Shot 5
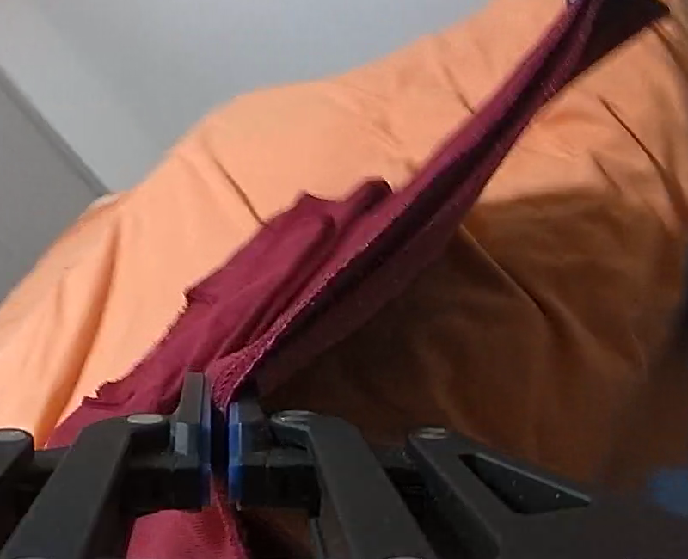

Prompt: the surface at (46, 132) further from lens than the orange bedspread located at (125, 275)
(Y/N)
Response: Y

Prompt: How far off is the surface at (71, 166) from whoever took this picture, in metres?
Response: 3.108 m

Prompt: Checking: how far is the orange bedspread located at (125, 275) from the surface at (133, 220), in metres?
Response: 0.188 m

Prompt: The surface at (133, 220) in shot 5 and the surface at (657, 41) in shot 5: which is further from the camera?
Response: the surface at (133, 220) in shot 5

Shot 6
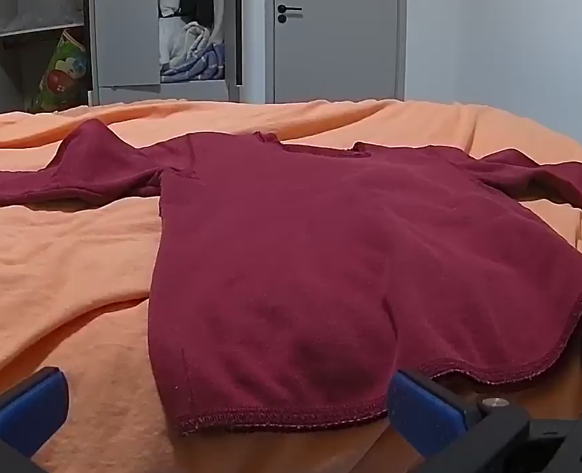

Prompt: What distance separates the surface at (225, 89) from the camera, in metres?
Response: 3.064 m

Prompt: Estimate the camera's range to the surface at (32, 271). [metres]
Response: 0.319 m

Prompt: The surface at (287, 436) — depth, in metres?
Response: 0.256 m

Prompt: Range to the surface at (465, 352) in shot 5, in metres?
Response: 0.365 m

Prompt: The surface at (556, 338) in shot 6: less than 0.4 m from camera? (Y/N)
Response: Y

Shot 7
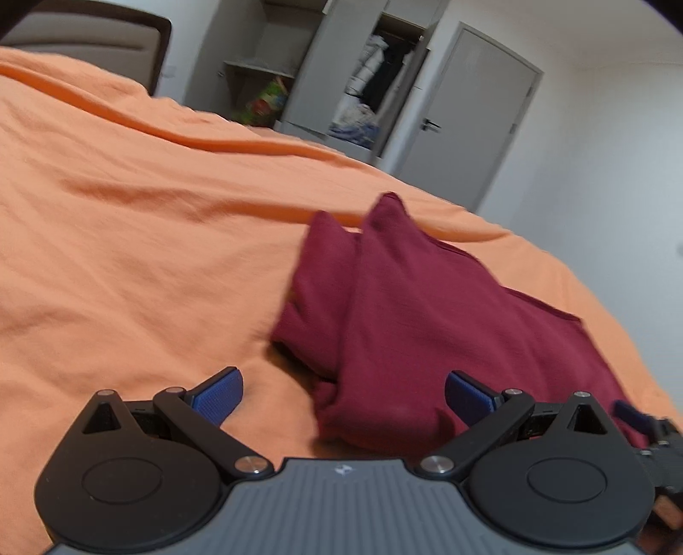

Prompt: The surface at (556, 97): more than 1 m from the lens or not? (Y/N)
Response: Y

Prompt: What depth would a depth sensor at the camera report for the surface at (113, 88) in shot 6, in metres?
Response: 2.979 m

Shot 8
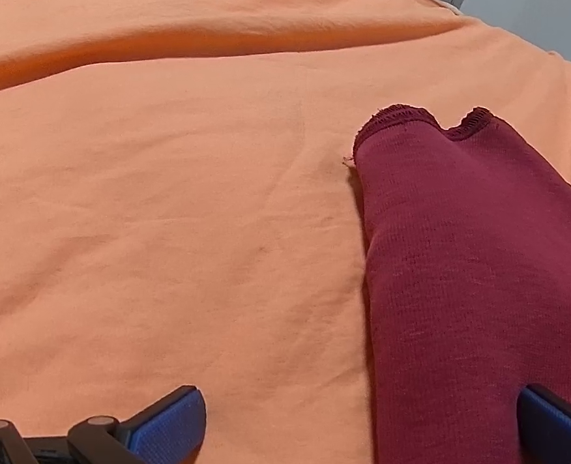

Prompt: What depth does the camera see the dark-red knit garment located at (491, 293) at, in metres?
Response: 0.149 m

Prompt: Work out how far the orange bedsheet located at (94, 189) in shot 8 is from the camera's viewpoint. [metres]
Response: 0.198 m

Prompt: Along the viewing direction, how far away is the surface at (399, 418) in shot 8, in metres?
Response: 0.138 m

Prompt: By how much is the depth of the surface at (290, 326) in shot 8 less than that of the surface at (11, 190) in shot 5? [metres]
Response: 2.725 m

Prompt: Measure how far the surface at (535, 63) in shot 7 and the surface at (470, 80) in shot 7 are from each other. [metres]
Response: 0.775 m

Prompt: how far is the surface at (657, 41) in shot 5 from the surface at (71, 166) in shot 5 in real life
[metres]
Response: 3.127 m

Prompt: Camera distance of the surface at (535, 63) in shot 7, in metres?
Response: 2.046 m

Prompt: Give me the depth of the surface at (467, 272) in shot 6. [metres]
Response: 0.334 m

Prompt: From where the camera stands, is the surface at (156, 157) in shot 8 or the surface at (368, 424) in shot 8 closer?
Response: the surface at (368, 424) in shot 8

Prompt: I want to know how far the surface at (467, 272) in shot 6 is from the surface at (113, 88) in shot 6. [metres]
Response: 3.077 m

